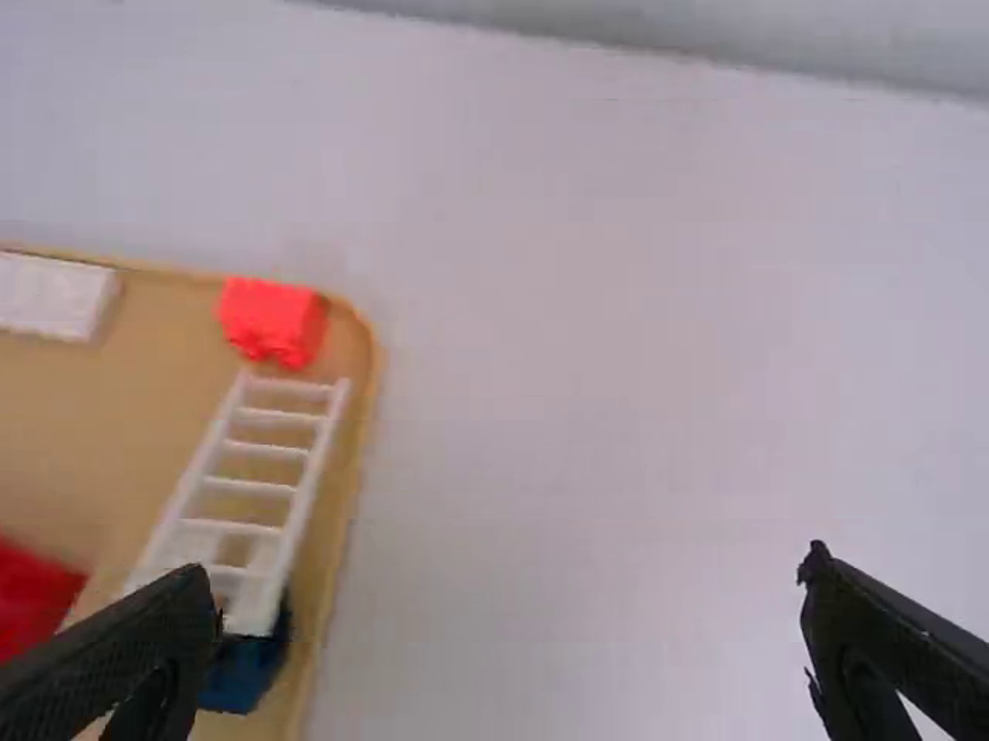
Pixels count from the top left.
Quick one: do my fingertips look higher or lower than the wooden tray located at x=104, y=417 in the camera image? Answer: lower
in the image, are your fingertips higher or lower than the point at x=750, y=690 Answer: higher
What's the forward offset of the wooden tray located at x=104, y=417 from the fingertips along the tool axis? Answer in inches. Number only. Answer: 5.5
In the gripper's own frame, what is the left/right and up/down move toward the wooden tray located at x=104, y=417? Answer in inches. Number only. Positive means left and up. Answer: (+6.4, -1.9)
